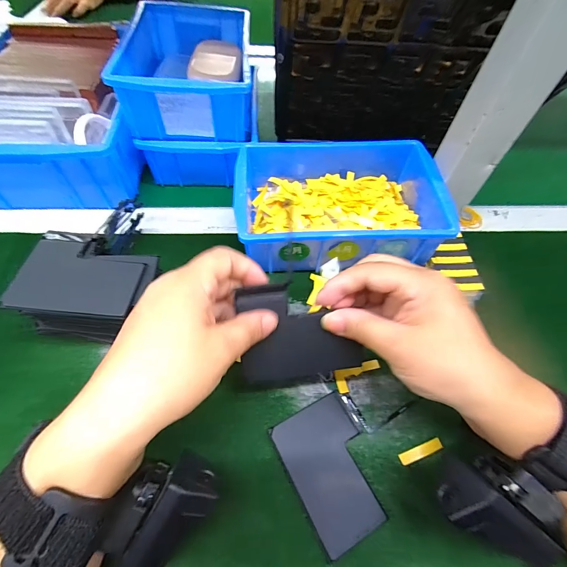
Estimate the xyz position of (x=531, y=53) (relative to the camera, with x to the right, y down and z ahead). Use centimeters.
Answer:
(16.9, -15.7, 21.4)

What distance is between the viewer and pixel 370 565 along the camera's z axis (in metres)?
0.199

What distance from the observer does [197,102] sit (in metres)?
0.305

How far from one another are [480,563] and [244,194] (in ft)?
1.053

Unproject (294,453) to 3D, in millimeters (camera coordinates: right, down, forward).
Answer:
(8, 124, 229)

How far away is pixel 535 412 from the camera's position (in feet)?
0.556

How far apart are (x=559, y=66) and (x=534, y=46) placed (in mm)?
27

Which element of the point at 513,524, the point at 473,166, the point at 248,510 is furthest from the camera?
the point at 473,166

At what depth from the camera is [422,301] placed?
0.180 metres

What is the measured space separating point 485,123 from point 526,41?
0.054 meters

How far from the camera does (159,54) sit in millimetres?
420

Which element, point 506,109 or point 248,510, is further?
point 506,109

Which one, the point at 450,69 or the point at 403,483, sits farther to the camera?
the point at 450,69

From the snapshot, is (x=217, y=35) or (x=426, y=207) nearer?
(x=426, y=207)

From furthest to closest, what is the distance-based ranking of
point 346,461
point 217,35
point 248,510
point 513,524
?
point 217,35 > point 346,461 > point 248,510 > point 513,524

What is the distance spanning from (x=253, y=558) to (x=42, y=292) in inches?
8.95

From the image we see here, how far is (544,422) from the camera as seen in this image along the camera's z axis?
0.169 m

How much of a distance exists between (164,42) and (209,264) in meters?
0.396

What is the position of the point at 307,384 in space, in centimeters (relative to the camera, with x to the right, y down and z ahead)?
(2.0, 8.4, 26.0)

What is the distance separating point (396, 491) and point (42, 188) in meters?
0.431

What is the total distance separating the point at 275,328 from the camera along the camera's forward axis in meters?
0.209

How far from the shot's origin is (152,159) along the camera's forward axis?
0.355m

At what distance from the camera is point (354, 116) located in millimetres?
384
